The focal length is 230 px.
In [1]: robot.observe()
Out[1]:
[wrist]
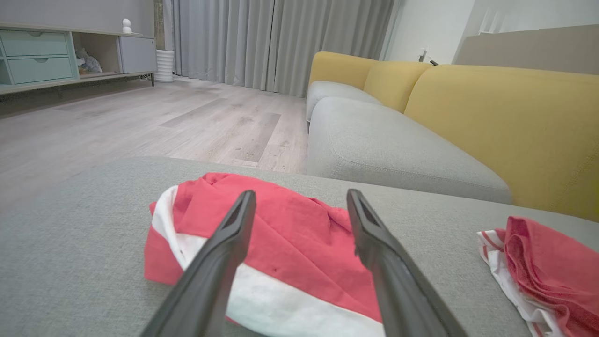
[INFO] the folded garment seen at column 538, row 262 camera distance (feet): 0.6
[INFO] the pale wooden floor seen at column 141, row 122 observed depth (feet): 4.9
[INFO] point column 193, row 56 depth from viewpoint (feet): 10.8
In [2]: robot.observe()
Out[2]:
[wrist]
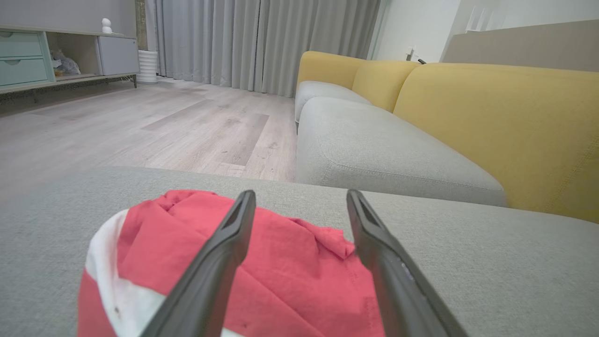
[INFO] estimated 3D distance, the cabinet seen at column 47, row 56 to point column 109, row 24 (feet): 3.2
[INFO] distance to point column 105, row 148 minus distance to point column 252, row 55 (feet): -6.9
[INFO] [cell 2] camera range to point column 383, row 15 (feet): 9.2
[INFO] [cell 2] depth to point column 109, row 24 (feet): 6.8
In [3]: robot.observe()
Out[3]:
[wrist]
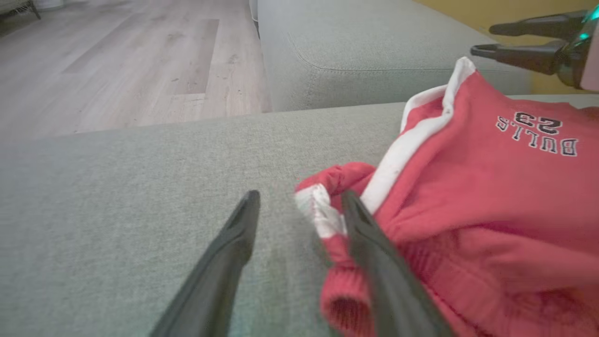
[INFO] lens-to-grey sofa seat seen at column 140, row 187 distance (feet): 0.5
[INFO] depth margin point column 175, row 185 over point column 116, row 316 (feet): 0.2
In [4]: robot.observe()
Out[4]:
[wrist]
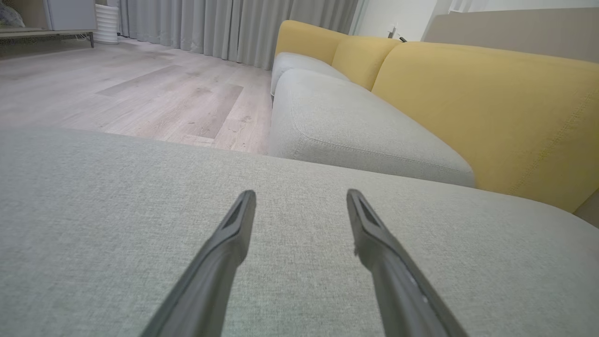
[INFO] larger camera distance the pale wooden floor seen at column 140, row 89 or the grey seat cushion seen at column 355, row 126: pale wooden floor
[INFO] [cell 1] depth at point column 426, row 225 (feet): 1.0
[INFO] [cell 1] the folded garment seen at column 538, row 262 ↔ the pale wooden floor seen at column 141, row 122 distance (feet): 6.1
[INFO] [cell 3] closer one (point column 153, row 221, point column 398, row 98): point column 153, row 221
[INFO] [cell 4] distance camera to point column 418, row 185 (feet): 1.2
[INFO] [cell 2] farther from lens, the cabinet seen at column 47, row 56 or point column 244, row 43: point column 244, row 43
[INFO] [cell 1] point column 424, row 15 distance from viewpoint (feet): 6.8
